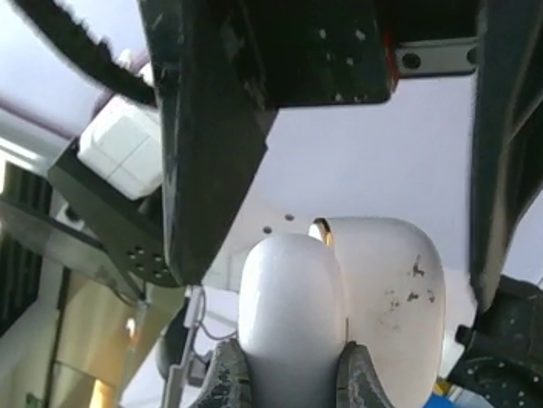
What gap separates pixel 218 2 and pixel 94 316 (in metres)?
4.314

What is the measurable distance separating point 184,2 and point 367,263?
0.083 metres

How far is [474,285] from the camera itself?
0.466 feet

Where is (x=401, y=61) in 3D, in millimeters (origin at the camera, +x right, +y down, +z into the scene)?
(41, -44, 212)

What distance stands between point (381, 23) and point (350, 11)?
10 millimetres

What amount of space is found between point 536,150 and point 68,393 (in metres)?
4.403

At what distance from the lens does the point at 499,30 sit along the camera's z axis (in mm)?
140

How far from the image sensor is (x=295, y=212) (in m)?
0.842

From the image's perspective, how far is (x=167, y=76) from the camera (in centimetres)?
17.8

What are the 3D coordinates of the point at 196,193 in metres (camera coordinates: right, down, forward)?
(-0.019, -0.002, 0.179)

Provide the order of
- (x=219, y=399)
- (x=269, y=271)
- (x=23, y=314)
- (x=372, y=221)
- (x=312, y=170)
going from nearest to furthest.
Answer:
(x=219, y=399) < (x=269, y=271) < (x=372, y=221) < (x=312, y=170) < (x=23, y=314)

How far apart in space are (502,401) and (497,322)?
5.9 centimetres

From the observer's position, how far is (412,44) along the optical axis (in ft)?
0.679

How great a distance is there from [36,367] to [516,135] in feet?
14.495

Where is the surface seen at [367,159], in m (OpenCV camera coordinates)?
(0.114, -0.050, 0.780)

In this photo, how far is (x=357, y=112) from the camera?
0.755 metres

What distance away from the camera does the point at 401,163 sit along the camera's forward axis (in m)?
0.769

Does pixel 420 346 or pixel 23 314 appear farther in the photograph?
pixel 23 314

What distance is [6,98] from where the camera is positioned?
0.904m

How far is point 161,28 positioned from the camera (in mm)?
180

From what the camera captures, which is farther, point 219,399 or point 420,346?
point 420,346

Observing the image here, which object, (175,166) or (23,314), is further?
(23,314)

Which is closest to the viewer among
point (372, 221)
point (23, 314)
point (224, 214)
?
point (372, 221)
